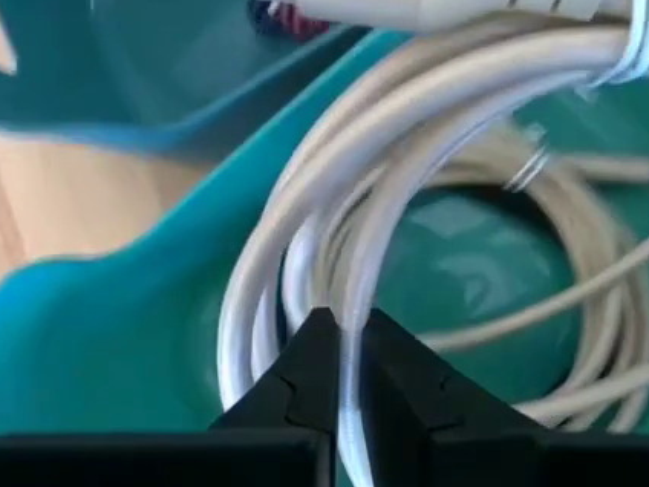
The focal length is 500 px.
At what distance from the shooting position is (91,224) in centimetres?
27.9

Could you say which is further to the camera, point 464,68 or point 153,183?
point 153,183

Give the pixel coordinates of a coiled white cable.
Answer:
(458, 172)

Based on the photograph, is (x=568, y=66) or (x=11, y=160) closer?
(x=568, y=66)

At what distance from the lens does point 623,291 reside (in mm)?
199

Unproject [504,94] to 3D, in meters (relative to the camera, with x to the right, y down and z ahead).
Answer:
(0.032, -0.027, 0.090)

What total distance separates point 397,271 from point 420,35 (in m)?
0.14

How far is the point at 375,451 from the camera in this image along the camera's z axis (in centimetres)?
8.5

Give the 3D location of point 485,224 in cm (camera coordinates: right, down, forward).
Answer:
(7.1, -0.8, 22.3)

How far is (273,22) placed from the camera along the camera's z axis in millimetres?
263

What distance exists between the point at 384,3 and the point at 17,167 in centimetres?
28.6

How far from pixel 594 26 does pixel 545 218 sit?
0.14m

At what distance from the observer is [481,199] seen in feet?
0.73

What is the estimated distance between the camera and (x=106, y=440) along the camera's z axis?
3.4cm

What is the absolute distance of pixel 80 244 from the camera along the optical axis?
10.98 inches

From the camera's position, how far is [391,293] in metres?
0.23

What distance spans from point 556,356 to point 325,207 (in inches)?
6.18

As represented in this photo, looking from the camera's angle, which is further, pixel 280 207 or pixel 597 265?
pixel 597 265
